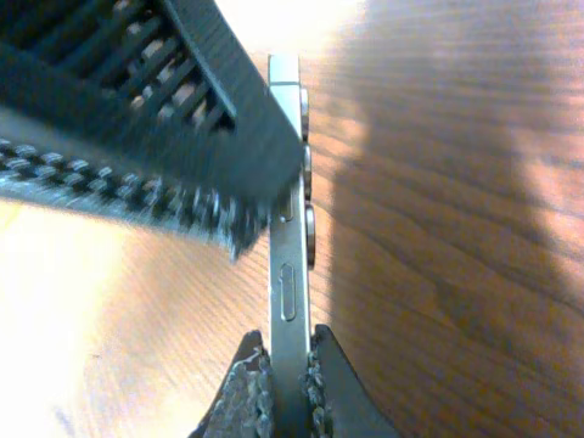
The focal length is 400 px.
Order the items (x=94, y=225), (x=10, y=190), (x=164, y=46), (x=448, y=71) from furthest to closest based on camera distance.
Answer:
1. (x=94, y=225)
2. (x=448, y=71)
3. (x=10, y=190)
4. (x=164, y=46)

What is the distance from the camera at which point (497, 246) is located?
13.4cm

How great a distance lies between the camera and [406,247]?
0.510 feet

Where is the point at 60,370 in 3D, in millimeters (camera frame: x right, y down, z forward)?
(-192, 126, 316)

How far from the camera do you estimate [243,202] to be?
75 millimetres

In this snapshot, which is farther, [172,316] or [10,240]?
[10,240]

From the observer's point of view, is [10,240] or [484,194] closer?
[484,194]

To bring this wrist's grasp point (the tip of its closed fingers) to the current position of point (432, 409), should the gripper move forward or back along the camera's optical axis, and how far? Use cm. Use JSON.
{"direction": "forward", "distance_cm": 3.1}

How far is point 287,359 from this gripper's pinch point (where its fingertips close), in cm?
1.6

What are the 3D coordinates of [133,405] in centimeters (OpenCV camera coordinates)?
(-9.5, 11.2, 23.0)

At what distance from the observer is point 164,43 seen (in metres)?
0.074

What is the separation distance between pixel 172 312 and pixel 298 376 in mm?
185

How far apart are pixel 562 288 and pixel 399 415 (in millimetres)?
64

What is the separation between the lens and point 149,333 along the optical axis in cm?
25.0

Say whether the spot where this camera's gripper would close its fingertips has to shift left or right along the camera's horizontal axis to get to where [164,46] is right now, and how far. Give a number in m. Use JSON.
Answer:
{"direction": "left", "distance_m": 0.019}

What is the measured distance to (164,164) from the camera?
0.218 ft

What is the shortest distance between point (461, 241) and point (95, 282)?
0.309m

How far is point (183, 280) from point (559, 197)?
202mm

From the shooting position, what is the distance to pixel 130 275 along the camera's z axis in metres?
0.301

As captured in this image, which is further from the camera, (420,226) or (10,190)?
(420,226)

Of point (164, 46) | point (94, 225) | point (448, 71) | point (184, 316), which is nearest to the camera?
point (164, 46)

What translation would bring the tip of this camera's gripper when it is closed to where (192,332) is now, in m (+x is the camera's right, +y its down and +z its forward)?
(-0.052, 0.030, 0.126)

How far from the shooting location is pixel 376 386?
0.141 m

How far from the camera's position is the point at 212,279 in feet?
0.754

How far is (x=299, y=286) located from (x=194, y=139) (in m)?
0.039

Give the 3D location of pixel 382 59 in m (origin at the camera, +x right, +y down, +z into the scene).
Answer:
(0.048, -0.085, 0.211)
